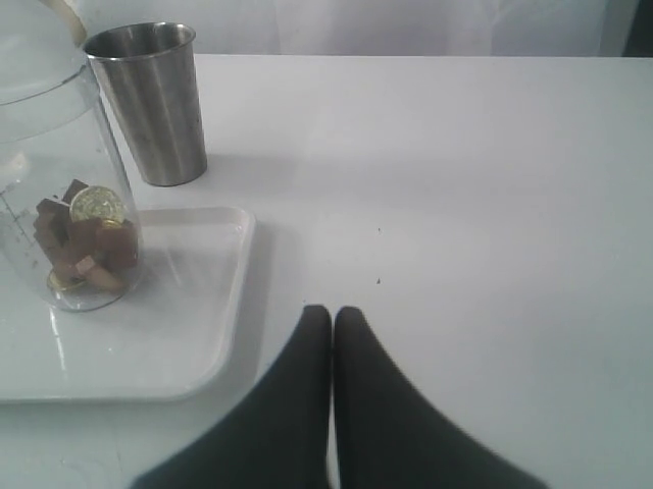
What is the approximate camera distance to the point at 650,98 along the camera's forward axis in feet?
1.852

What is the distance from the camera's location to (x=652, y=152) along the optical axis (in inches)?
18.59

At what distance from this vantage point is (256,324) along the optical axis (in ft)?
1.079

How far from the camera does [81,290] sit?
33.3 centimetres

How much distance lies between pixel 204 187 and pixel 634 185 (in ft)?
1.233

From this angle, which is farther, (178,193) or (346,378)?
(178,193)

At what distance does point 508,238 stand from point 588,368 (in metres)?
0.118

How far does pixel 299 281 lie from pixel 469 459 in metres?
0.299

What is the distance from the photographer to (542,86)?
2.003 ft

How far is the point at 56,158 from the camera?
278 millimetres

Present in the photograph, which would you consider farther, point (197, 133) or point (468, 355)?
point (197, 133)

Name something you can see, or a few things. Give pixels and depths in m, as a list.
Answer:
- steel tumbler (153, 101): 0.415 m
- tray (194, 335): 0.324 m

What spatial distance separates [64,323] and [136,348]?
61mm

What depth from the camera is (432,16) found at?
72.7 centimetres

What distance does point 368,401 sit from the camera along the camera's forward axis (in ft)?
0.254

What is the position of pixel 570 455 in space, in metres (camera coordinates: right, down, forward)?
(0.120, 0.114, 0.248)

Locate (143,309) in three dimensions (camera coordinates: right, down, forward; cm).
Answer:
(-12.5, 5.9, 34.6)

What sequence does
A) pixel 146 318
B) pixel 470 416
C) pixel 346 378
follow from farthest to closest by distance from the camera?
pixel 146 318, pixel 470 416, pixel 346 378
